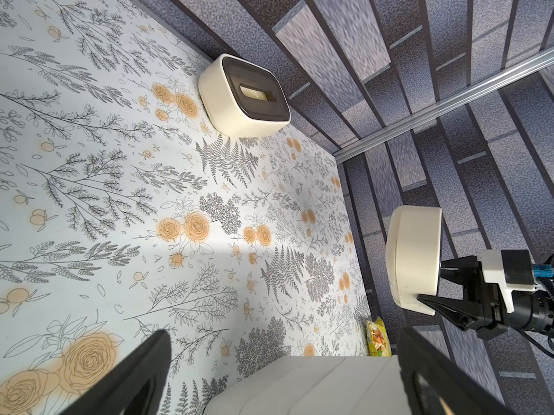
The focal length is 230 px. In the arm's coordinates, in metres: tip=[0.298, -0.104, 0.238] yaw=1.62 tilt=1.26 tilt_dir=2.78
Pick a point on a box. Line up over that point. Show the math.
Box: pixel (412, 259)
Going straight down, the gripper lands at: (92, 357)
Gap right in the image ≈ 0.292 m
Gap up in the image ≈ 0.119 m
Image right, in the arm's axes = (cos(yaw), sin(yaw)) = (cos(1.62), sin(1.62)) = (-0.049, 0.999)
Image up, in the arm's axes = (-sin(yaw), cos(yaw)) = (-0.999, -0.049)
Move = gap right · image right + gap up · image up = 0.292 · (-0.049, 0.999) + 0.119 · (-0.999, -0.049) = (-0.133, 0.286) m
Target = tip + move = (0.298, -0.104) + (-0.133, 0.286) = (0.165, 0.182) m
Length of the move = √((-0.133)² + 0.286²) = 0.315 m
Lined up before the move (within 0.02 m)? 0.315 ≥ 0.02, so no
